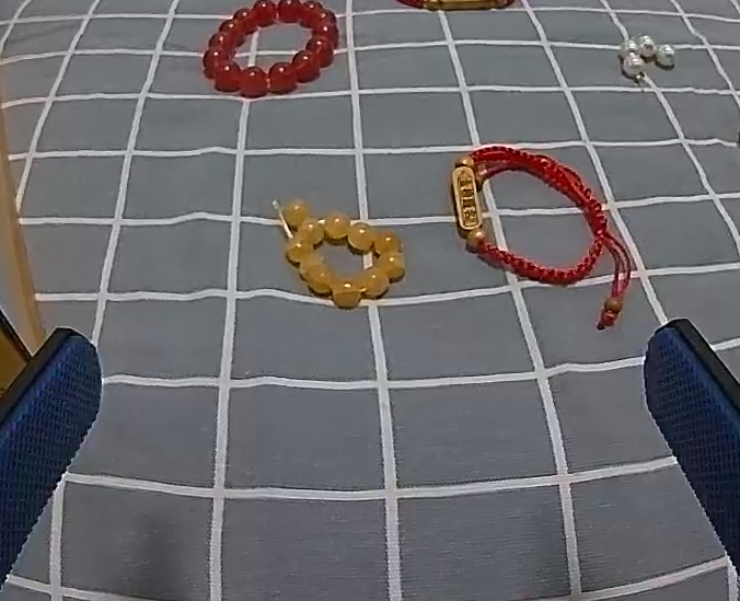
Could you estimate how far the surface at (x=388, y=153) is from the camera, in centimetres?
27.5 cm

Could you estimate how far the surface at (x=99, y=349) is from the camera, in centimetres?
22.0 cm

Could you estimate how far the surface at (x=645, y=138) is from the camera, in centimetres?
28.2 cm

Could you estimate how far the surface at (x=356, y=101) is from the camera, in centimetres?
29.4 cm

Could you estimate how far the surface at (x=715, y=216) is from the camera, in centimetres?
25.5 cm

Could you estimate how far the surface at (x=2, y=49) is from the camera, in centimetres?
31.7 cm

